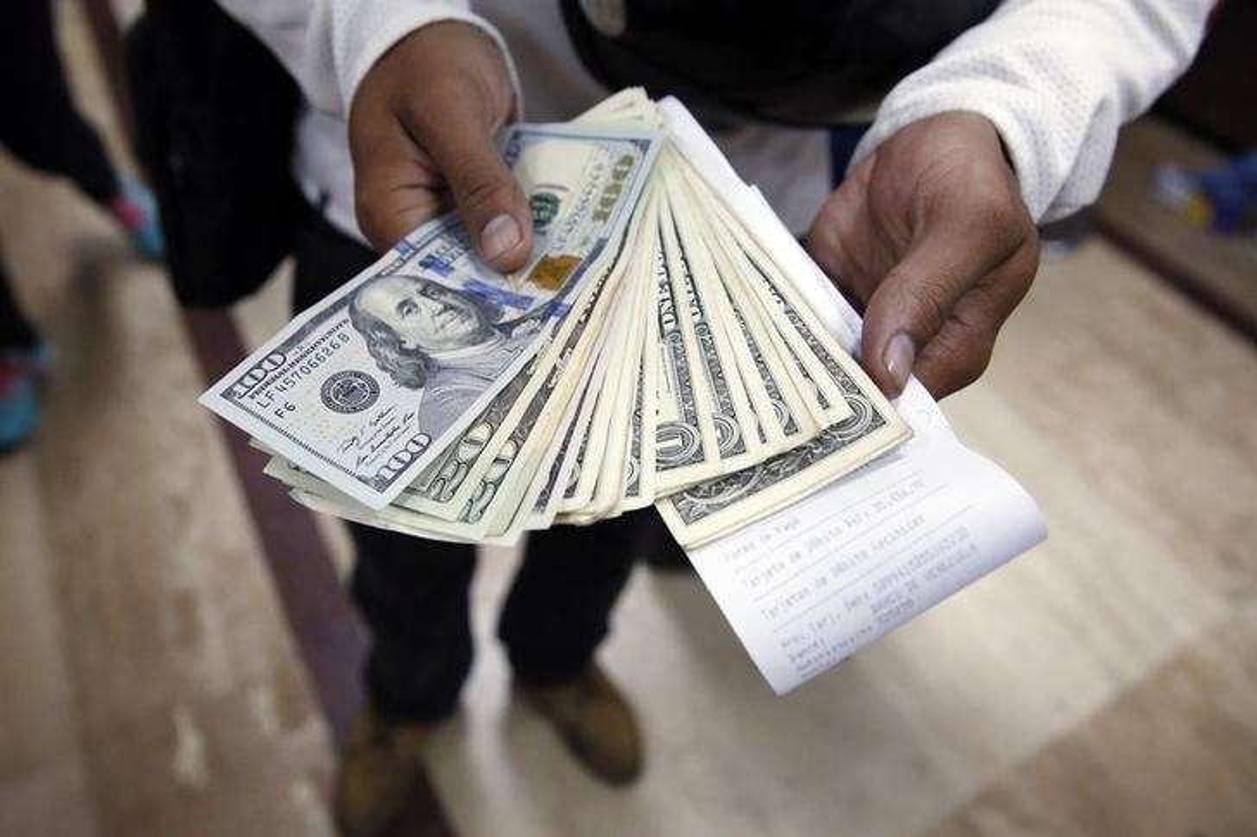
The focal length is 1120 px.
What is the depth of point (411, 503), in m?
0.305
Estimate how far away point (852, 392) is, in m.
0.317
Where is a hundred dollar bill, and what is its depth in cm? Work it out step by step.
Position in the image: (435, 321)
Opposite edges: (280, 453), (656, 138)
Size in pixels = √((656 − 280)² + (453 − 138)²) = 491 px
Real size ≈ 14.5 cm
Depth = focal length × real size ÷ size in pixels = 1120 × 14.5 ÷ 491 = 33.1 cm
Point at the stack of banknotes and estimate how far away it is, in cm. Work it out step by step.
Position in the image: (568, 365)
Opposite edges: (206, 401), (833, 339)
Size in pixels = √((833 − 206)² + (401 − 339)²) = 630 px
Real size ≈ 18.3 cm
Depth = focal length × real size ÷ size in pixels = 1120 × 18.3 ÷ 630 = 32.5 cm
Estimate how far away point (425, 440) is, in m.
0.313
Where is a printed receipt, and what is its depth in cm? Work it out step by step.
Position in the image: (864, 513)
Opposite edges: (672, 99), (884, 632)
Size in pixels = √((884 − 672)² + (632 − 99)²) = 574 px
Real size ≈ 15.4 cm
Depth = focal length × real size ÷ size in pixels = 1120 × 15.4 ÷ 574 = 30.0 cm
